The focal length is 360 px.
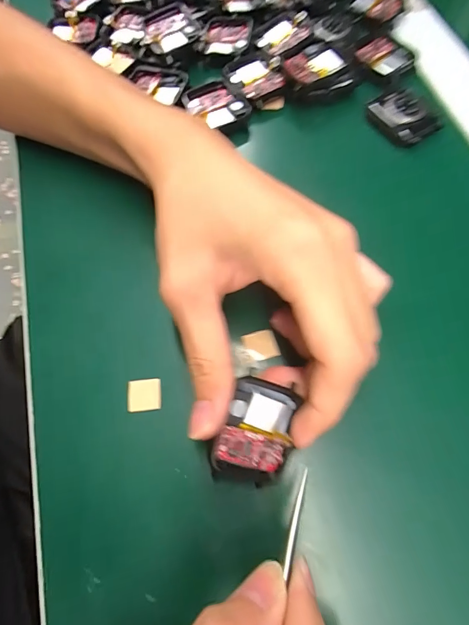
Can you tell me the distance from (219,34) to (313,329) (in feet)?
0.894

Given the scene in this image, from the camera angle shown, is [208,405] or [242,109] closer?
[208,405]

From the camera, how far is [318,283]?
13.3cm

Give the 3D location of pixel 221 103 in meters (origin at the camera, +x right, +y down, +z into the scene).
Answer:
(-0.009, -0.147, 0.255)

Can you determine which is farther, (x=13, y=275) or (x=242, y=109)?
(x=13, y=275)

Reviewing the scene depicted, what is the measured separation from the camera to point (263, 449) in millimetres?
164

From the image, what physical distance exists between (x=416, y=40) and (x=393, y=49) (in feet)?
0.097

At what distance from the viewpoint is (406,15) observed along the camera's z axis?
0.285 meters

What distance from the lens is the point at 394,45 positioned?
0.877ft

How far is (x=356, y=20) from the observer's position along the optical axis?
282 millimetres

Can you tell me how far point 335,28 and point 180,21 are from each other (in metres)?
0.117

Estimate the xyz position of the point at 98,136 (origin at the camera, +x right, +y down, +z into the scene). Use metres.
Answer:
(-0.073, -0.095, 0.196)

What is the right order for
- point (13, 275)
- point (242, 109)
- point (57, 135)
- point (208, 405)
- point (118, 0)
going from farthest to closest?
point (13, 275), point (118, 0), point (242, 109), point (57, 135), point (208, 405)

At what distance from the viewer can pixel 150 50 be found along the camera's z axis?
26.5 cm

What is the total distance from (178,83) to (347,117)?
12.4 cm

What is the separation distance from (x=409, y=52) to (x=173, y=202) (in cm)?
22.8

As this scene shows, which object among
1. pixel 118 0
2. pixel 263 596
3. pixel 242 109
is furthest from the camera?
pixel 118 0

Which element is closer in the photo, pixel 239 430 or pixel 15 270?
pixel 239 430

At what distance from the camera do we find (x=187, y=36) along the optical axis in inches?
10.41

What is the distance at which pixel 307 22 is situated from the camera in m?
0.272

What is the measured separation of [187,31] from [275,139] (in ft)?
0.329

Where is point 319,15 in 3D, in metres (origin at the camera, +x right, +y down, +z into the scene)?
(0.065, -0.227, 0.278)

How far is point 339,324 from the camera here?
0.134 meters
